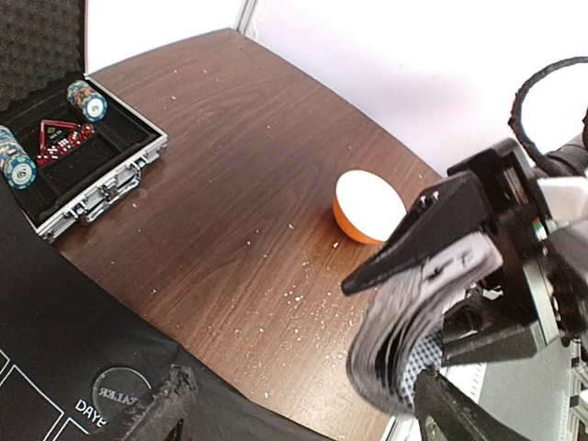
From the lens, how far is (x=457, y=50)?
0.51 m

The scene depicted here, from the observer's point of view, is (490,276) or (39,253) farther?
(39,253)

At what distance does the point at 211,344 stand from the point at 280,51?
0.73 m

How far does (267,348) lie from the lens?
1.047 feet

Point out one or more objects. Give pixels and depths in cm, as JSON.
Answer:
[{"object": "open case", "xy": [102, 175], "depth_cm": 29.5}]

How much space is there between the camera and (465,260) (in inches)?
3.61

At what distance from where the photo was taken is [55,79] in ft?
1.05

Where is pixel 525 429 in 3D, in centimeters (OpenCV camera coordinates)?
(41.0, 36.7, 38.2)

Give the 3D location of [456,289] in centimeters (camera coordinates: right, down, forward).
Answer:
(4.7, 1.8, 8.5)

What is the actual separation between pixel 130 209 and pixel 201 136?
16.5 centimetres

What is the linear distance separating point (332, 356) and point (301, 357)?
0.128ft

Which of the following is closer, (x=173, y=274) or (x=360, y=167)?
(x=173, y=274)

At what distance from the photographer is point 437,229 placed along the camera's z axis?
0.12 metres

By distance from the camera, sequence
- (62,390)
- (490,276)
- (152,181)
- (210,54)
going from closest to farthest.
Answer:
1. (490,276)
2. (62,390)
3. (152,181)
4. (210,54)

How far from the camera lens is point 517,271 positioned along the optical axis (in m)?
0.11

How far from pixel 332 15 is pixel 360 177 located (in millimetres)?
448

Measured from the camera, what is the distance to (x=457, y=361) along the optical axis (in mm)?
123

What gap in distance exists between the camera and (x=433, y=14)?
0.49 meters
